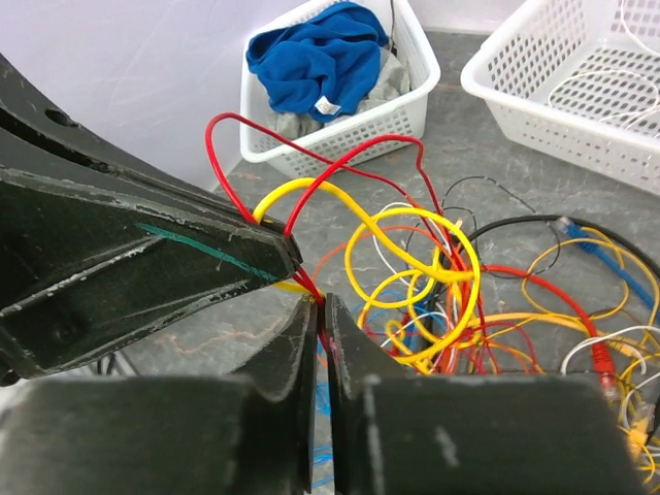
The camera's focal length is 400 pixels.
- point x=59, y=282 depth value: 4.3 inches
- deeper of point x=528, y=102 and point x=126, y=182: Point x=528, y=102
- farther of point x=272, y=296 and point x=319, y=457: Point x=272, y=296
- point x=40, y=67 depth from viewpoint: 20.5 inches
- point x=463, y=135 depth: 20.8 inches
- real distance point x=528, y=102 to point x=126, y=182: 15.2 inches
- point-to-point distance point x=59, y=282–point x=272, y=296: 16.0 inches
